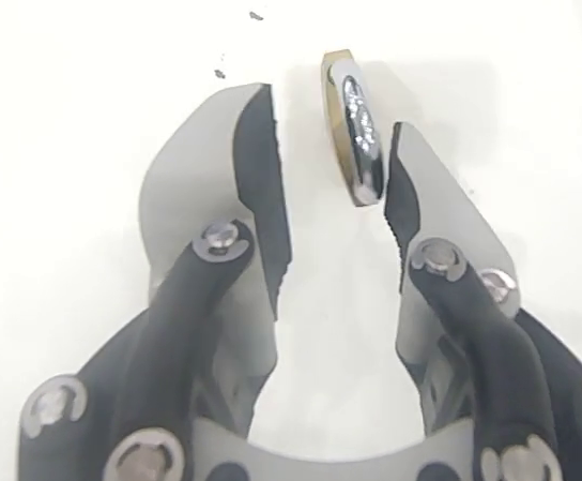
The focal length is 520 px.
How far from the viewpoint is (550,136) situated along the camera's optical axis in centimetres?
15.5

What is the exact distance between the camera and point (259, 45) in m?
0.164

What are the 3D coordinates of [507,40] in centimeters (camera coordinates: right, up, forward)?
(6.9, 6.3, 14.9)

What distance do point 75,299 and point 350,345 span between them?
101 millimetres

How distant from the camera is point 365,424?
0.193 metres

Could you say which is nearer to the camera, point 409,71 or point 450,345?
point 450,345

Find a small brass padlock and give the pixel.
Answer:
(351,137)

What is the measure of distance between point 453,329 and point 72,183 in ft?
0.502

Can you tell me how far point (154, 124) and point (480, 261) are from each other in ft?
0.415

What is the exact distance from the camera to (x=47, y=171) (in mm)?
188

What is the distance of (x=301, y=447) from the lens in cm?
20.0

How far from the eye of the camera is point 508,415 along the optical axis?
0.235 feet

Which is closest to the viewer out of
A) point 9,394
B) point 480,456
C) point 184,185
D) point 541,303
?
point 480,456

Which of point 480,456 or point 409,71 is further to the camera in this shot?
point 409,71

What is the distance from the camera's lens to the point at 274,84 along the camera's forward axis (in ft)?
0.545

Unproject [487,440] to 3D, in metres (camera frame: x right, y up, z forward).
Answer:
(0.026, -0.026, 0.070)

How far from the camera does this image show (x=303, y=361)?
7.53 inches

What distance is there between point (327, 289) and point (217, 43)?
92 mm
